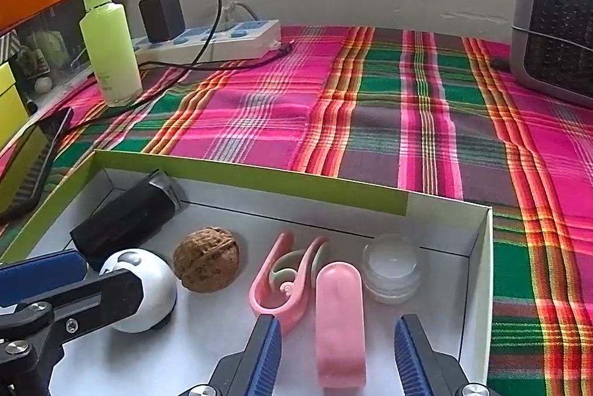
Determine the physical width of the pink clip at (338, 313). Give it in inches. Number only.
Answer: 0.7
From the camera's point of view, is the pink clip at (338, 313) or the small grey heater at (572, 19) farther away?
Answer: small grey heater
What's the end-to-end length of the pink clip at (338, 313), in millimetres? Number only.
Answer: 48
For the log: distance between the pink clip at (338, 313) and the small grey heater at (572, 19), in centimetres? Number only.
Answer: 32.2
